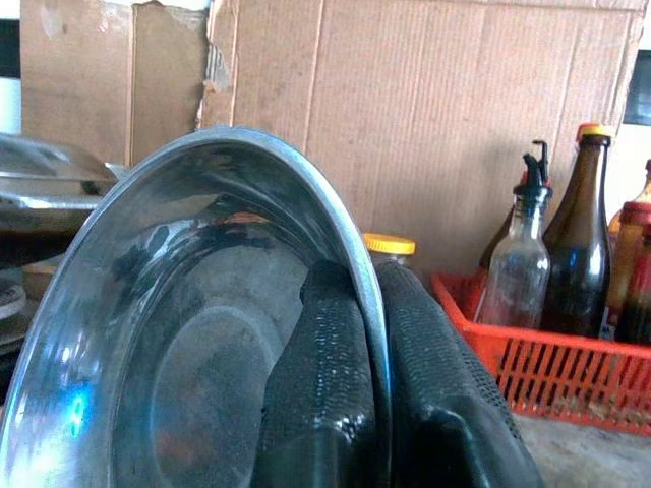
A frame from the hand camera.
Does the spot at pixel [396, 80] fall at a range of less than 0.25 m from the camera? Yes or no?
no
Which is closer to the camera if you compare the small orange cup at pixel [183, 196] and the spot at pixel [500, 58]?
small orange cup not visible
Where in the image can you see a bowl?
[174, 337]
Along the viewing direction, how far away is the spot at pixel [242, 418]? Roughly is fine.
0.14 m
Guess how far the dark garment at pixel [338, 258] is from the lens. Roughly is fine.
not in view
